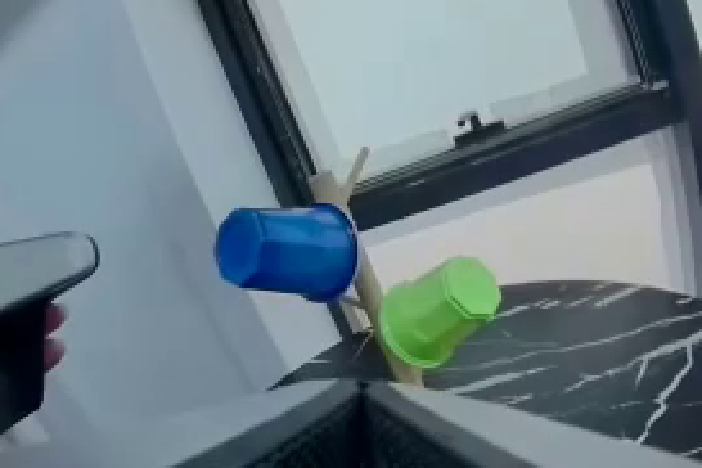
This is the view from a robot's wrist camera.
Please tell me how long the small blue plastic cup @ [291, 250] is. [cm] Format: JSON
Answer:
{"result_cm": 9.4}
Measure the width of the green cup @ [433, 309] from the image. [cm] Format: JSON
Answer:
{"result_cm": 5.5}
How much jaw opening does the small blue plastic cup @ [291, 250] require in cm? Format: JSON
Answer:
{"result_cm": 5.1}
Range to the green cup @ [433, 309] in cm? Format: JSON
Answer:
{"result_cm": 26.0}
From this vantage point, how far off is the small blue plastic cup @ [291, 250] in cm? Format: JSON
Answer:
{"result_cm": 23.1}
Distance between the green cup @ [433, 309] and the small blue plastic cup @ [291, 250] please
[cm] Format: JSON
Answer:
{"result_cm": 10.7}
